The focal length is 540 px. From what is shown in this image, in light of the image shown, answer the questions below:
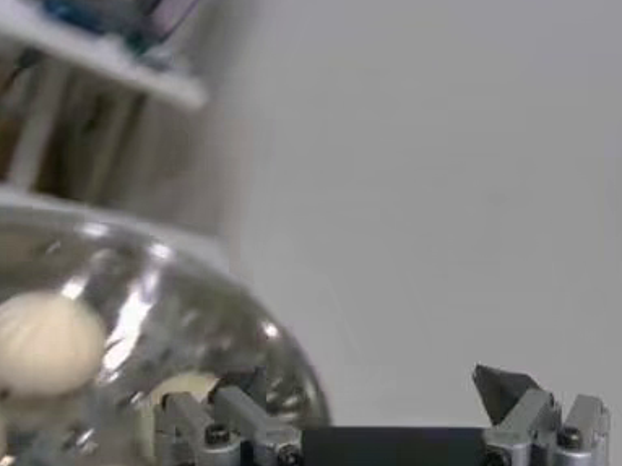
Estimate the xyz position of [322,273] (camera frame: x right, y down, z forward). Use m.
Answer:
(0.017, 0.056, 0.737)

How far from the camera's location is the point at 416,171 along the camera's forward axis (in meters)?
0.629

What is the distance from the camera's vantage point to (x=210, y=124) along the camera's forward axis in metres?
1.154

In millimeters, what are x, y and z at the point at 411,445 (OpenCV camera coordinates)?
(30, 62, 153)

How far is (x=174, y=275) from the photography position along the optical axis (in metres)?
0.446

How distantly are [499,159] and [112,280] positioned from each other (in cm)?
38.0

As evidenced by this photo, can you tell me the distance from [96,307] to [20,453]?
136 millimetres

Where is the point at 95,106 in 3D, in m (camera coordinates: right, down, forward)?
(-0.616, -0.361, 1.603)

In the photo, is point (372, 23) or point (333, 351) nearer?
point (333, 351)

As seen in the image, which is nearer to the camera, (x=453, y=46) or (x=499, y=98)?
(x=499, y=98)

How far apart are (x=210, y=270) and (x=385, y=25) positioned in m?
0.471

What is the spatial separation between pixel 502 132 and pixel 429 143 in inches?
3.87

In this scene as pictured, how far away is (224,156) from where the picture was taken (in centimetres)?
106.3

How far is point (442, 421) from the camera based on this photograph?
521 millimetres

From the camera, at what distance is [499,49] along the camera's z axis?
1.867ft

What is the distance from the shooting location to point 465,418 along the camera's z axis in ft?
1.637

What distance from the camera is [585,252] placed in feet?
1.452

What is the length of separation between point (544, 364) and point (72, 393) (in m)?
0.373

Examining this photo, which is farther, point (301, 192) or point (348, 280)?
point (301, 192)

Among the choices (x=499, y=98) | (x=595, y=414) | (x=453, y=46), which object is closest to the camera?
(x=595, y=414)

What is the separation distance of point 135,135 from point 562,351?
1.373 meters

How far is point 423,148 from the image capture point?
0.630m

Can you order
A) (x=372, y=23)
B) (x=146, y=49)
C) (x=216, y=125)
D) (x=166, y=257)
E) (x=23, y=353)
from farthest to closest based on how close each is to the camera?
(x=216, y=125) > (x=146, y=49) > (x=372, y=23) > (x=166, y=257) > (x=23, y=353)
